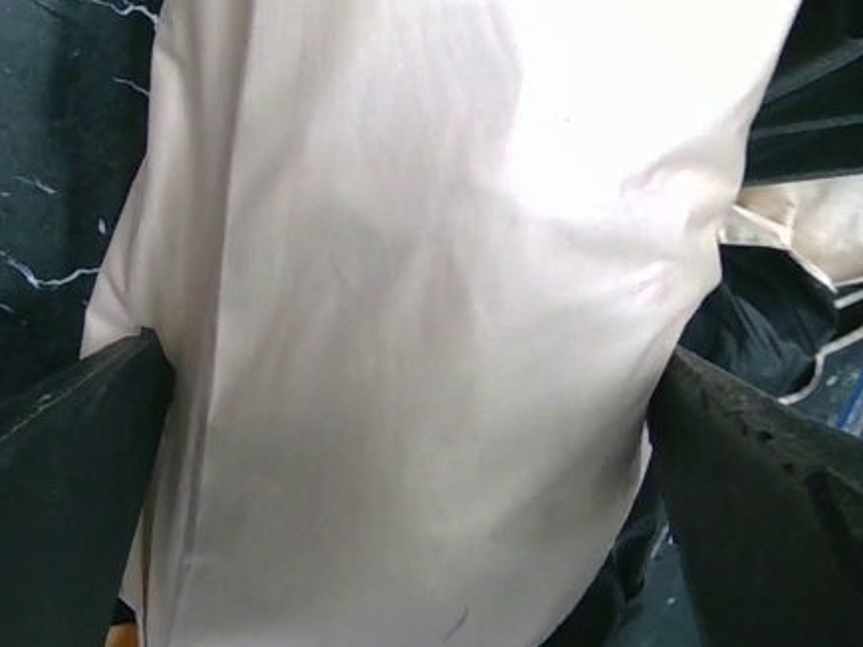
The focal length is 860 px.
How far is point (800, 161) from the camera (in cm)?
17.7
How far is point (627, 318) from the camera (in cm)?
11.5
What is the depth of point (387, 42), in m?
0.101
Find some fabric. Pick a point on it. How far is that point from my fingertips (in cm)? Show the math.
Where the fingertips would meet: pixel (397, 357), depth ≈ 14.9 cm
Fabric: pixel (477, 26), depth ≈ 10.0 cm
Forward = object depth − fingertip depth = 10.0 − 14.9 = -4.9 cm
Right of the fingertips ≈ 1.0 cm
Down from the fingertips ≈ -4.4 cm
Distance = √(forward² + right² + down²) = √((-4.9)² + 1.0² + (-4.4)²) = 6.7 cm
